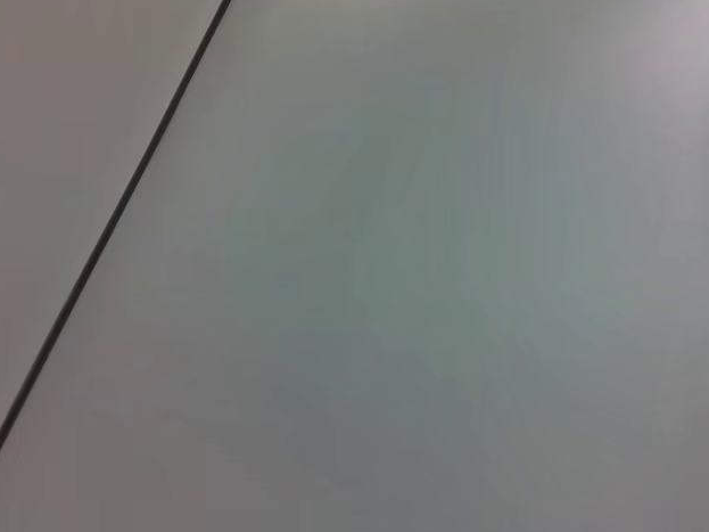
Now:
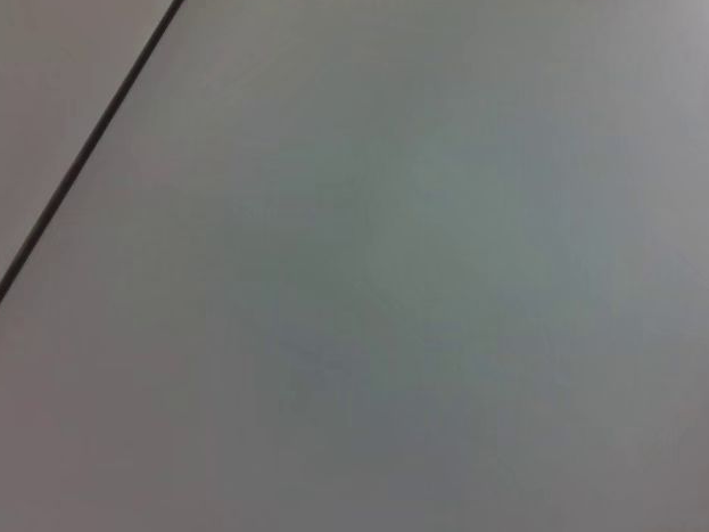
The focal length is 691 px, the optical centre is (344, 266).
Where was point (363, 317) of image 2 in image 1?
[346, 416]
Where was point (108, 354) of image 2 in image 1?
[108, 477]
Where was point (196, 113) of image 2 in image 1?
[178, 240]
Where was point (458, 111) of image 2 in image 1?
[418, 213]
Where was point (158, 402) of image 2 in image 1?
[158, 519]
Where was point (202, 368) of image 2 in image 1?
[196, 481]
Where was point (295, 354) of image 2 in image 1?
[284, 459]
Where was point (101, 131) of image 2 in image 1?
[92, 267]
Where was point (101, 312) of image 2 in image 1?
[100, 437]
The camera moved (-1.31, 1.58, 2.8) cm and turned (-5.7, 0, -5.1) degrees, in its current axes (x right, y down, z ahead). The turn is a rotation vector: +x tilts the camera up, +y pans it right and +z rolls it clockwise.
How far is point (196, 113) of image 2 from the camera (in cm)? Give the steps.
In image 1: (178, 240)
Lens distortion: small
Without the rotation = (178, 240) rotated by (5.7, 0, 5.1) degrees = (182, 156)
Parallax in y = 156 − 113 = 43 px
Pixels from centre = 156 − 266 = -110 px
Depth = (focal length × move down − pixels from centre × move ahead) / parallax = (691 × 1.58 − (-110) × 2.8) / 43 = (1091.78 − (-308)) / 43 = 1399.78 / 43 = 32.6 cm
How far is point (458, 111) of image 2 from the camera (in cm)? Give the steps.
In image 1: (418, 213)
Lens distortion: small
Without the rotation = (418, 213) rotated by (5.7, 0, 5.1) degrees = (426, 150)
Parallax in y = 150 − 111 = 39 px
Pixels from centre = 150 − 266 = -116 px
Depth = (focal length × move down − pixels from centre × move ahead) / parallax = (691 × 1.58 − (-116) × 2.8) / 39 = (1091.78 − (-324.8)) / 39 = 1416.58 / 39 = 36.3 cm
